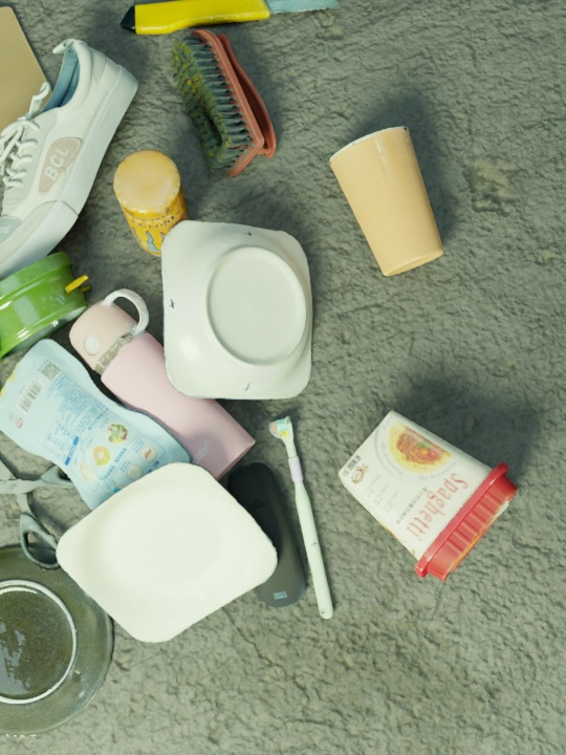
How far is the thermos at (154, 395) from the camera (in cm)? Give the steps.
Edges: (91, 305), (226, 473)
Actual span across the view: about 20.2 cm
Apparent span = sqrt((226 - 91)^2 + (473 - 305)^2) = 216 px
Focal length: about 960 px
Depth = focal length * actual span / apparent span = 960 * 20.2 / 216 = 89.8 cm
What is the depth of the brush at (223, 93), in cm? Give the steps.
Edges: (189, 31), (246, 167)
Actual span across the view: about 14.4 cm
Apparent span = sqrt((246 - 189)^2 + (167 - 31)^2) = 147 px
Depth = focal length * actual span / apparent span = 960 * 14.4 / 147 = 94.0 cm
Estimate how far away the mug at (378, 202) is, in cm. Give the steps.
Edges: (365, 136), (410, 270)
Actual span across the view: about 13.3 cm
Apparent span = sqrt((410 - 365)^2 + (270 - 136)^2) = 141 px
Depth = focal length * actual span / apparent span = 960 * 13.3 / 141 = 90.6 cm
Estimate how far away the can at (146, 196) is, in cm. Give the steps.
Edges: (121, 162), (161, 253)
Actual span across the view: about 9.2 cm
Apparent span = sqrt((161 - 121)^2 + (253 - 162)^2) = 99 px
Depth = focal length * actual span / apparent span = 960 * 9.2 / 99 = 89.2 cm
